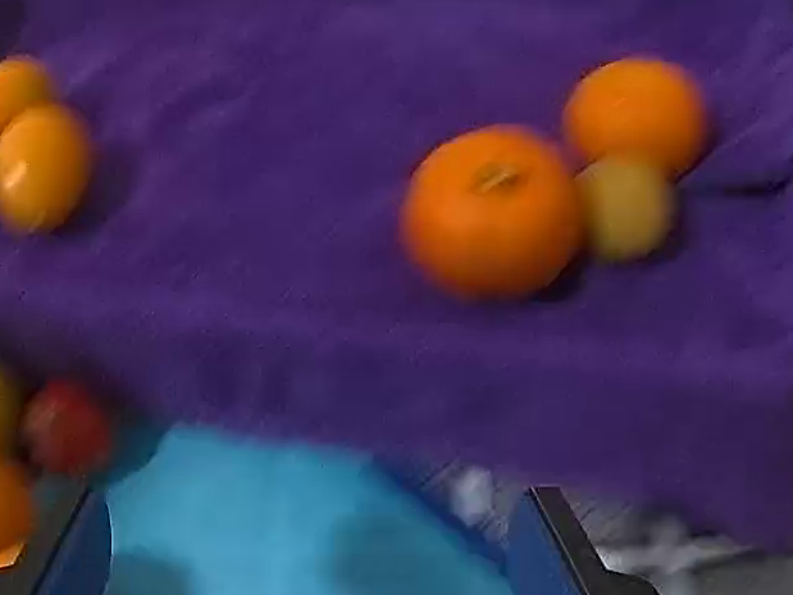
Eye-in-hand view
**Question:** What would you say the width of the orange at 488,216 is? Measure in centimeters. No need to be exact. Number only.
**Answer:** 4

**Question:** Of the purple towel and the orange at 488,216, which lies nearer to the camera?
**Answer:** purple towel

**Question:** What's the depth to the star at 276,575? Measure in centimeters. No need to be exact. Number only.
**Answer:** 16

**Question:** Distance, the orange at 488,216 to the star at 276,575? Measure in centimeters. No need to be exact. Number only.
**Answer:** 9

